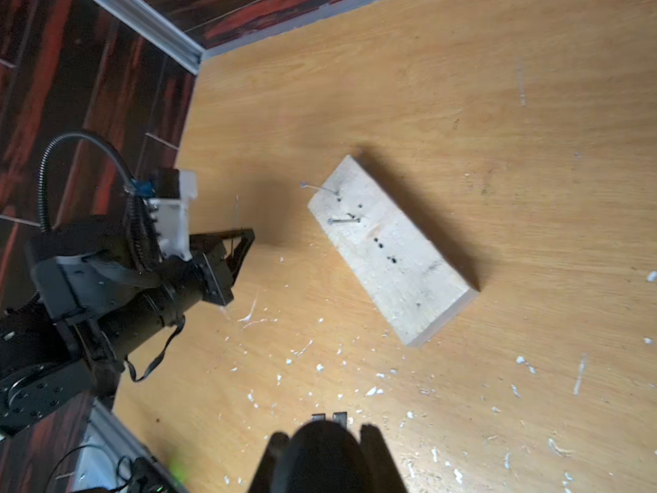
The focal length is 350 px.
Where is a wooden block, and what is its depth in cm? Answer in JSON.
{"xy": [419, 292], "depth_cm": 33.1}
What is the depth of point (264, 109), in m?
0.59
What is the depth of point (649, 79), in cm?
29.0
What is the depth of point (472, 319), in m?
0.34
